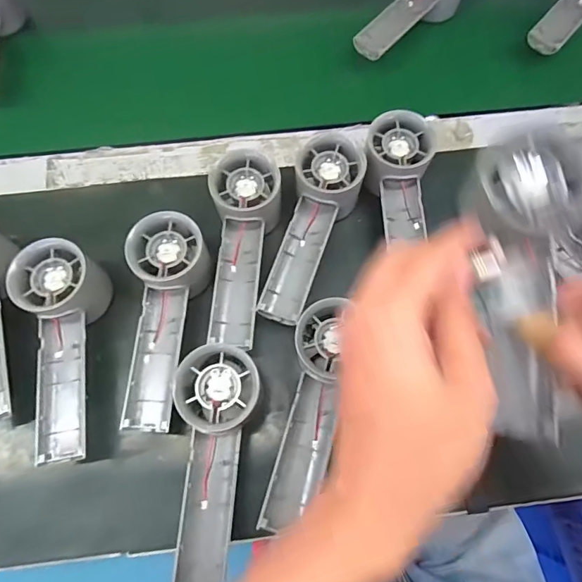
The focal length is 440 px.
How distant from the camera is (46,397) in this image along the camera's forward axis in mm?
324

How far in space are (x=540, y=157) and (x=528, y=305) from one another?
0.265 ft

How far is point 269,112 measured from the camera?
3.100ft

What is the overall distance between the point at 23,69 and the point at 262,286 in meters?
0.763

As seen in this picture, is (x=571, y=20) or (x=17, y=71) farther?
(x=17, y=71)

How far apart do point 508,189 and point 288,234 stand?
0.174 metres

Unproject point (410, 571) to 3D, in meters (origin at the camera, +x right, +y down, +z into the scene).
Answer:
(0.115, 0.269, 0.432)

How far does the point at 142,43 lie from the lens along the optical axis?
87.0 centimetres

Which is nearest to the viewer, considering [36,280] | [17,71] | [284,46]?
[36,280]

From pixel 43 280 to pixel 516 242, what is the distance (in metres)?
0.327

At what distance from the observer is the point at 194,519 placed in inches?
11.73

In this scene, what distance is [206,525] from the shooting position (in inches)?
11.75

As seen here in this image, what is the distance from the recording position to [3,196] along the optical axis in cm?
40.4

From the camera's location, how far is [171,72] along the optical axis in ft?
2.967

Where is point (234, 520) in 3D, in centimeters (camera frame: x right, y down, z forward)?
(-3.7, 15.1, 29.6)

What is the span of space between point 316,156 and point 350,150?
0.095ft

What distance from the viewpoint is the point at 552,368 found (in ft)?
0.729

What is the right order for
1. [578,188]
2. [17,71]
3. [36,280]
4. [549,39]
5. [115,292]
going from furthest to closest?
1. [17,71]
2. [549,39]
3. [115,292]
4. [36,280]
5. [578,188]

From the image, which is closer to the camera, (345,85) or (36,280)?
(36,280)

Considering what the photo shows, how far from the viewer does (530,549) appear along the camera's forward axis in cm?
43.6

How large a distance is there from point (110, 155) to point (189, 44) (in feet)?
1.981

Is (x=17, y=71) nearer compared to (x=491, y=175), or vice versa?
(x=491, y=175)

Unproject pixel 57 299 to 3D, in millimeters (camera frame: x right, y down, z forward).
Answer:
(-175, 5, 328)
